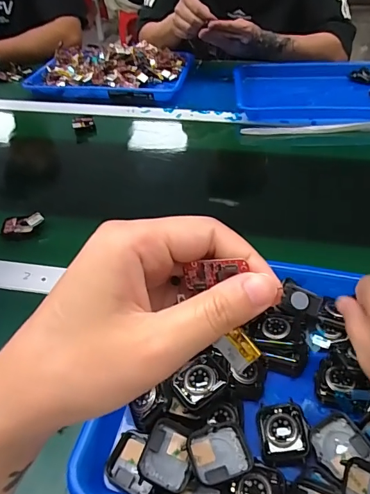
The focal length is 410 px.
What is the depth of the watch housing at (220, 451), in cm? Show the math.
Opposite edges: (208, 426), (228, 481)
Real size ≈ 4.1 cm
Size in pixels = √((228 − 208)² + (481 − 426)²) = 59 px
Depth = focal length × real size ÷ size in pixels = 410 × 4.1 ÷ 59 = 28.5 cm
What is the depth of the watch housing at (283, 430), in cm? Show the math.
Opposite edges: (284, 403), (284, 466)
Real size ≈ 4.8 cm
Size in pixels = 466 − 403 = 63 px
Depth = focal length × real size ÷ size in pixels = 410 × 4.8 ÷ 63 = 31.2 cm
